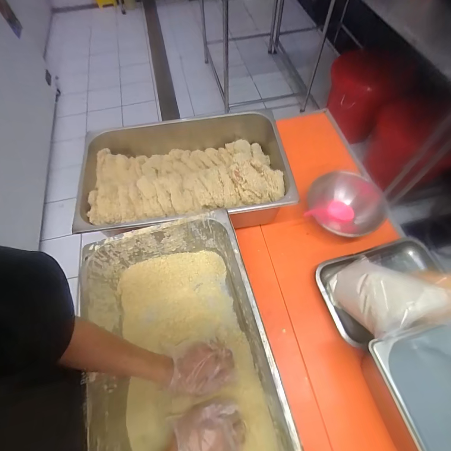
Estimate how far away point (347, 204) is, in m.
0.662
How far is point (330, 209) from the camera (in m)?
0.697
